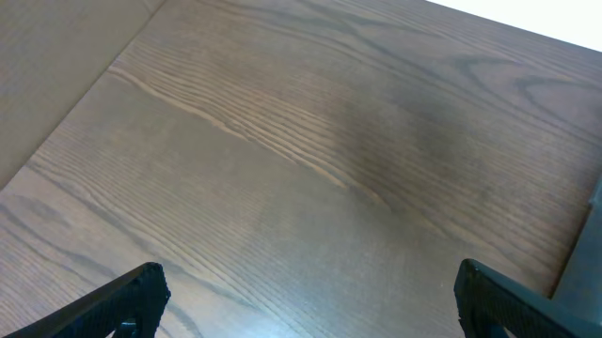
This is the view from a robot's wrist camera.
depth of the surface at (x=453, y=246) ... 37 cm.
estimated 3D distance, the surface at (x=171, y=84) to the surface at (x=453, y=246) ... 47 cm.
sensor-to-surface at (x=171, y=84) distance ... 49 cm.
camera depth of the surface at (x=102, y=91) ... 50 cm.
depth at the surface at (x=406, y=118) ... 43 cm.
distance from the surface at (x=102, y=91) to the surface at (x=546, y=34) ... 70 cm.
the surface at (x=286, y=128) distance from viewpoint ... 44 cm.
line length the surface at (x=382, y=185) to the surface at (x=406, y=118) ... 11 cm.
